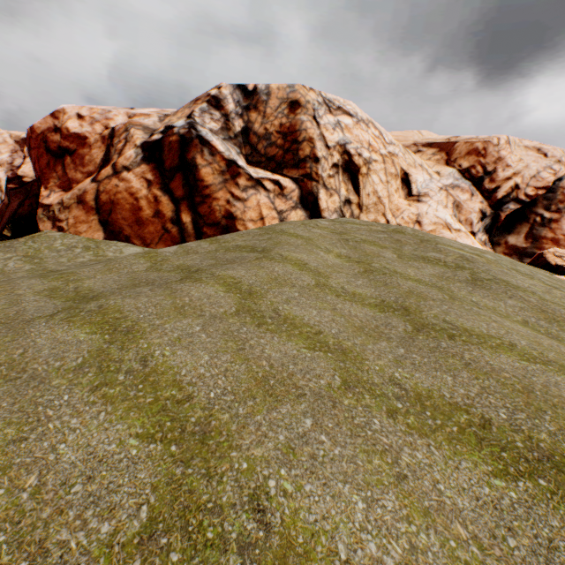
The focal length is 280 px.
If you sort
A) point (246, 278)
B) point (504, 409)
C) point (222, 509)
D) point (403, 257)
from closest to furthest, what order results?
point (222, 509), point (504, 409), point (246, 278), point (403, 257)

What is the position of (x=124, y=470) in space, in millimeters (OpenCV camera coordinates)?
(-1640, 1951, 2924)

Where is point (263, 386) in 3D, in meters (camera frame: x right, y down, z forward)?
(-0.29, 1.60, 4.37)

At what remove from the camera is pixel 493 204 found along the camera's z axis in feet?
102

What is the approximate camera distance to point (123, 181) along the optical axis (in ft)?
67.4

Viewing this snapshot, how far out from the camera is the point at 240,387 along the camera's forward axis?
4305 millimetres

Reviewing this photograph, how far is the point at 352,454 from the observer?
3328 mm

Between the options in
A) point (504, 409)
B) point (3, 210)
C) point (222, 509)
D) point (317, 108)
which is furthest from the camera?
point (3, 210)

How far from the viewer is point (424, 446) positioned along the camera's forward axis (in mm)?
3641

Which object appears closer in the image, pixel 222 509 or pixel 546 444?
pixel 222 509

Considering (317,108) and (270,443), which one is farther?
(317,108)

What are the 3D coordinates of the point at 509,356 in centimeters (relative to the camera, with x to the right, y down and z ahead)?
(455, 147, 565)

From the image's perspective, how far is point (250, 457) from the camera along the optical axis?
312 cm

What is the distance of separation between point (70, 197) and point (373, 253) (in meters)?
22.4

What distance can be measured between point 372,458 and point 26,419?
4.18 meters

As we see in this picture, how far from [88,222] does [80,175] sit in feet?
17.0

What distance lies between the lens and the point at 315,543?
2.42m

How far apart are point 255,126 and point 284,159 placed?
3.80 meters

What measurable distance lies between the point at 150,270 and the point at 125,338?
234 inches

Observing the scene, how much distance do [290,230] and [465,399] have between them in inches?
485

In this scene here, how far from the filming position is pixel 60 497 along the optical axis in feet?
8.68

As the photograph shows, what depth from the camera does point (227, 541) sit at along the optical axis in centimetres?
232

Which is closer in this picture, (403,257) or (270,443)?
(270,443)
